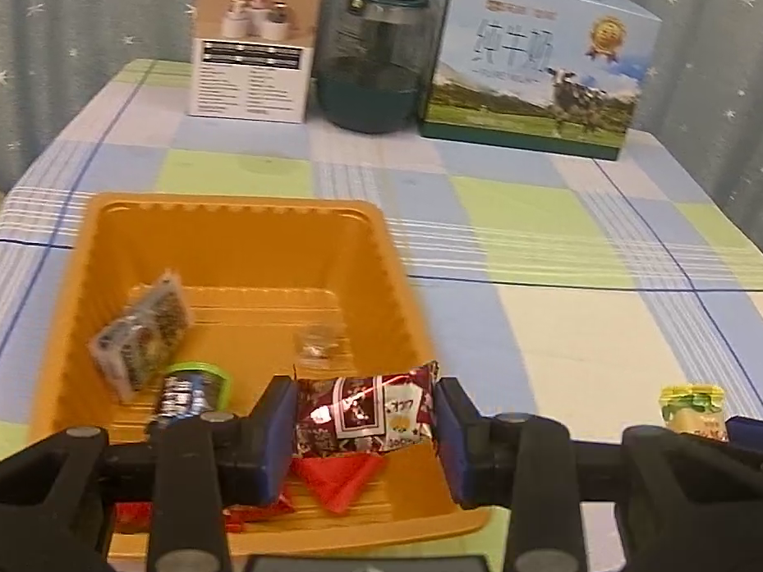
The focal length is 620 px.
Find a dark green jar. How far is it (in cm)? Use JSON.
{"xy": [376, 56], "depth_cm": 66.7}
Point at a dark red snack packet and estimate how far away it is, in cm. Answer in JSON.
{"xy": [365, 410], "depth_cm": 14.4}
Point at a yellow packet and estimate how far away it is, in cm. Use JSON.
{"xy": [692, 410], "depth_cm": 20.8}
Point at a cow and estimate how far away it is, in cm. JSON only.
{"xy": [580, 103], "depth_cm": 72.3}
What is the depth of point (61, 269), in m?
0.435
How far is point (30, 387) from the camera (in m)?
0.343
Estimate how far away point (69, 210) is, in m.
0.494
